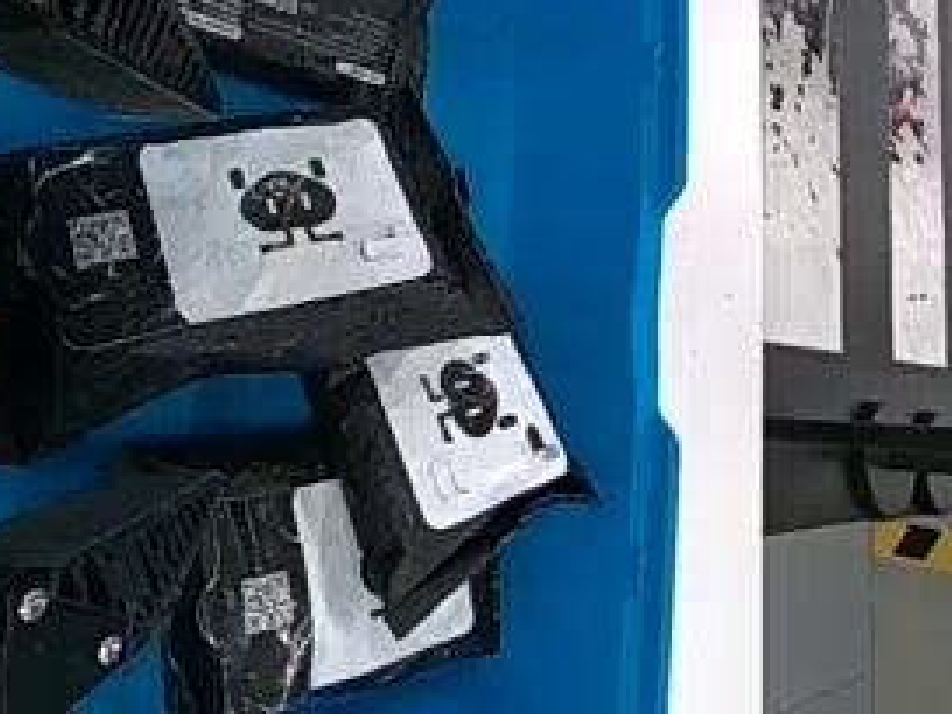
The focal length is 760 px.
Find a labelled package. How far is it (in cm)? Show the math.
Location: (432, 414)
Endpoints: (352, 508), (547, 406)
Apparent span = √((547 - 352)² + (508 - 406)²) = 220 px
Actual span ≈ 7.1 cm
Depth = focal length × actual span / apparent span = 760 × 7.1 / 220 = 24.5 cm
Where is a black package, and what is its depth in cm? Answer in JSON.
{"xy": [253, 246], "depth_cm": 19.4}
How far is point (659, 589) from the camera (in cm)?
25.1
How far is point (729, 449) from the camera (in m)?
0.406
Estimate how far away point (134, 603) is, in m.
0.128
